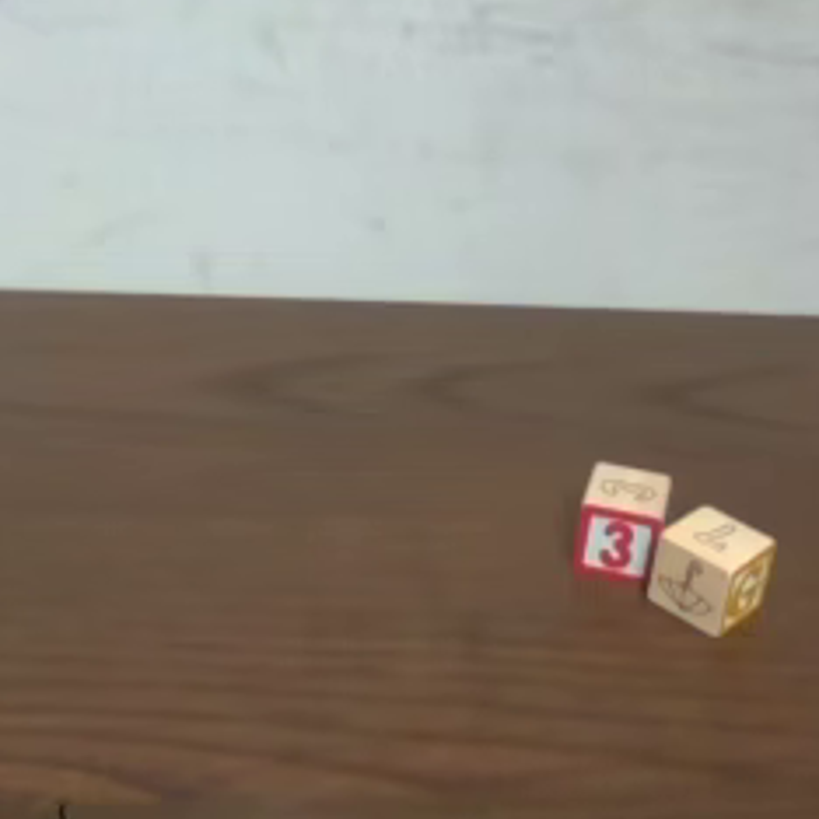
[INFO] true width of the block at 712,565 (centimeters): 4
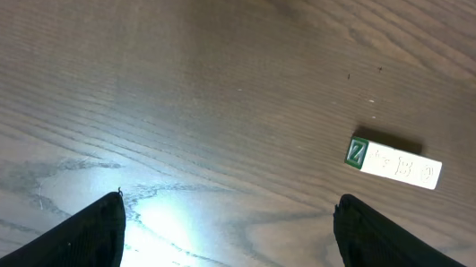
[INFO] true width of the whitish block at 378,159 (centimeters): 3
